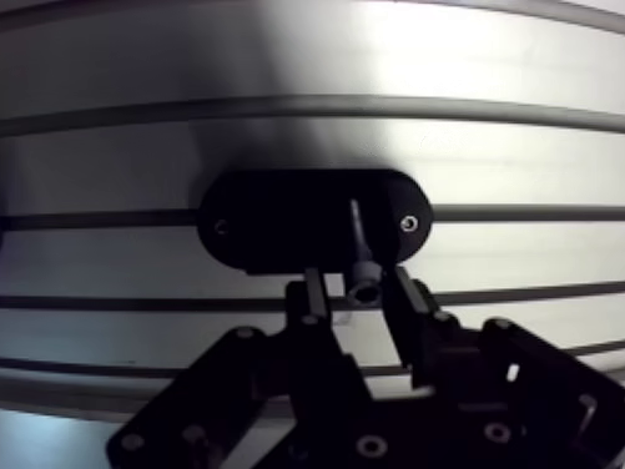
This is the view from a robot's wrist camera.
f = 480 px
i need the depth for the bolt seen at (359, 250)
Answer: around 18.1cm
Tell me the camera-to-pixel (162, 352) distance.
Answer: around 25.1cm
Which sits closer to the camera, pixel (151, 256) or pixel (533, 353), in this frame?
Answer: pixel (533, 353)
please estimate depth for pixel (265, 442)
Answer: around 27.4cm
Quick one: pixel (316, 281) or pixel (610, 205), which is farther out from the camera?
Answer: pixel (610, 205)
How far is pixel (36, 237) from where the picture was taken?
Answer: around 21.3cm
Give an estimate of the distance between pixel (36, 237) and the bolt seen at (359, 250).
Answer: around 16.0cm
